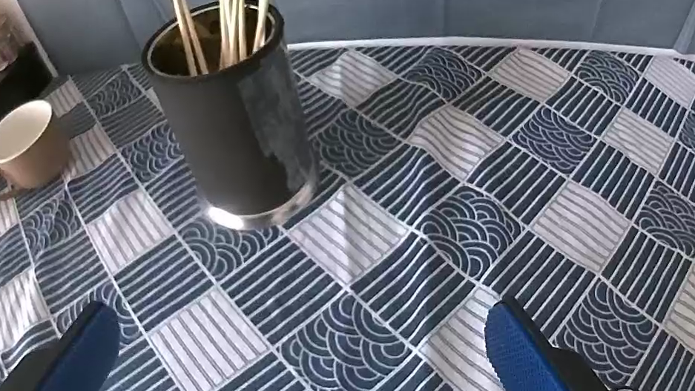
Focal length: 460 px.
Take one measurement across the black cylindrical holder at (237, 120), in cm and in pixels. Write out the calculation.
Actual span ≈ 9.8 cm
Edges: (175, 134), (300, 104)
Span in the image = sqrt((300 - 175)^2 + (134 - 104)^2) = 129 px
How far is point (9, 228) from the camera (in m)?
0.455
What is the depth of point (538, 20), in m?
0.473
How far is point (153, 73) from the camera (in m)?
0.302
